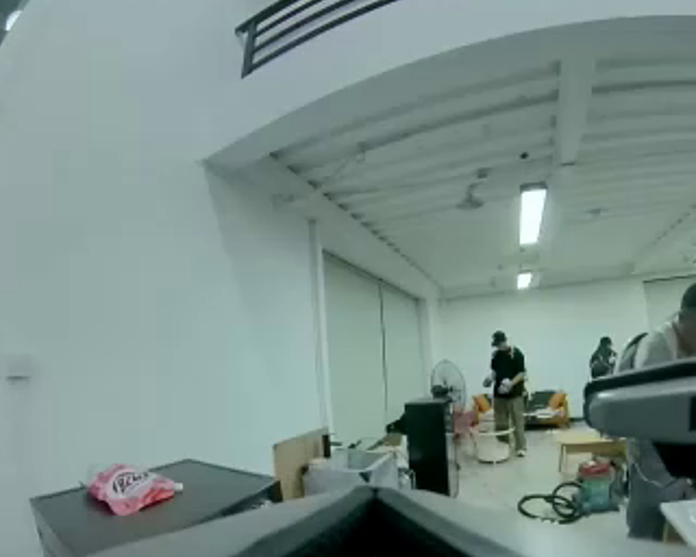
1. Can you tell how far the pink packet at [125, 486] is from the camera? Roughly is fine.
2 feet.
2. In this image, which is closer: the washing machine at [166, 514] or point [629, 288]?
The washing machine at [166, 514].
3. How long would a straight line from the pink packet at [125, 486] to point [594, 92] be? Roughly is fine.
9 feet.
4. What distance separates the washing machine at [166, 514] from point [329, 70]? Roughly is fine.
6 feet.
